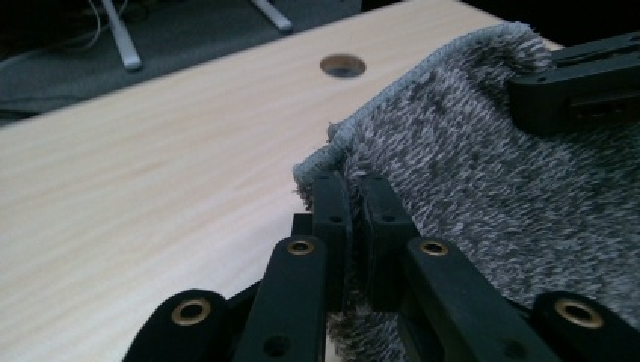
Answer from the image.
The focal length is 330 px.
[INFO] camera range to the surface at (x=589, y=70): 4.4in
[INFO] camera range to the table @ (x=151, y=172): 9.8in
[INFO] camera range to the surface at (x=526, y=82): 4.8in
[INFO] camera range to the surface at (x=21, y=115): 48.3in
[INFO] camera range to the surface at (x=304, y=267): 2.5in
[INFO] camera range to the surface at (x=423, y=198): 4.3in
